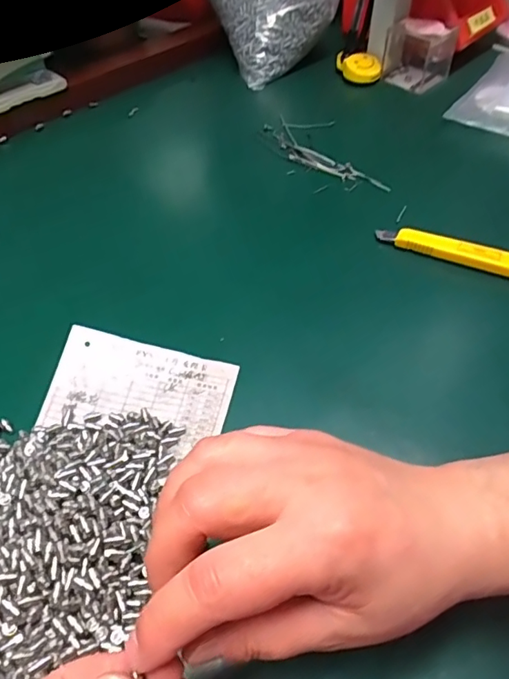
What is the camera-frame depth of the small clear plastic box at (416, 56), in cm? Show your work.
Edges: (427, 20), (411, 92)
Actual span parallel to the image plane ≈ 8.4 cm
Apparent span = √((427 - 411)² + (92 - 20)²) = 74 px
Focal length ≈ 520 px
Depth = focal length × actual span / apparent span = 520 × 8.4 / 74 = 59.0 cm
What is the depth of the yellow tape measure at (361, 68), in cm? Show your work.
Edges: (336, 67), (382, 67)
Actual span parallel to the image plane ≈ 5.3 cm
Apparent span = 382 - 336 = 46 px
Depth = focal length × actual span / apparent span = 520 × 5.3 / 46 = 59.9 cm
